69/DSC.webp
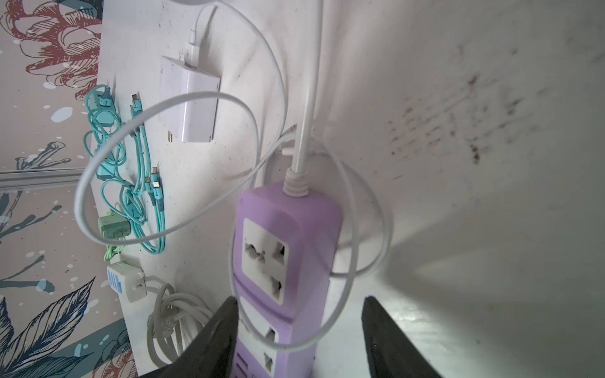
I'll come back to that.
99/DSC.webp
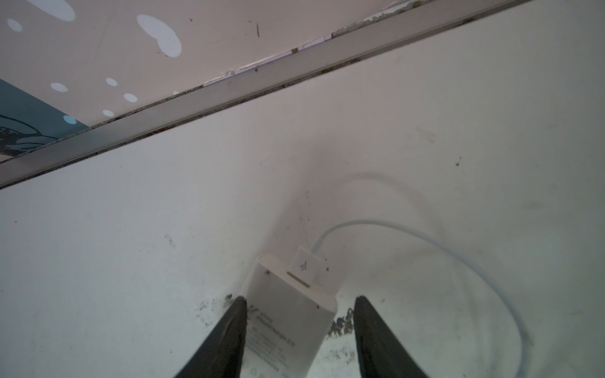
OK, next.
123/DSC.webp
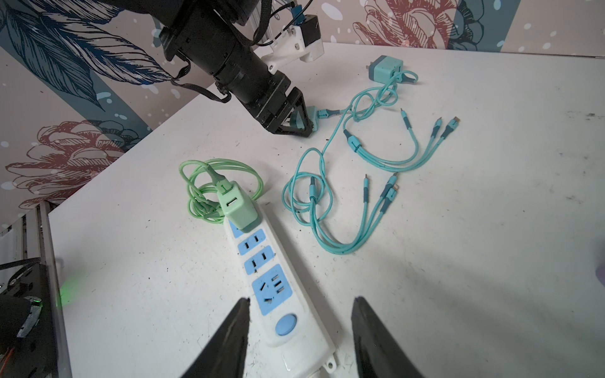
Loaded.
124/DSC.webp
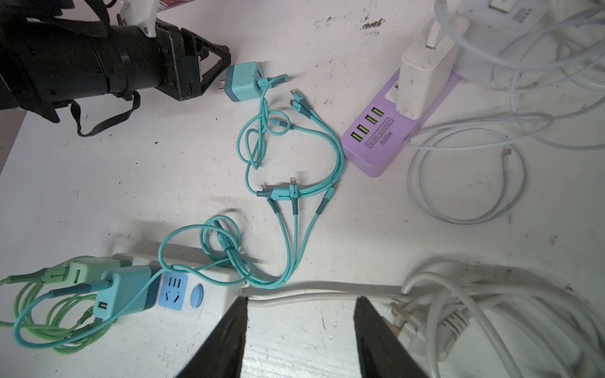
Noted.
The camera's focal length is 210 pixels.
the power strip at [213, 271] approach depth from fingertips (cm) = 10.3
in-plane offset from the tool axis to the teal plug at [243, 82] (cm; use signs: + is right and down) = [-7.3, -7.5]
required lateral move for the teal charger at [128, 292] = left
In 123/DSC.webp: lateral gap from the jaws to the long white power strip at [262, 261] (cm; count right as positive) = -4.0
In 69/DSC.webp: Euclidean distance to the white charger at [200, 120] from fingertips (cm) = 15.0
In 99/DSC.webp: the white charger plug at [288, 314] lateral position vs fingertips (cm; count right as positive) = -0.5
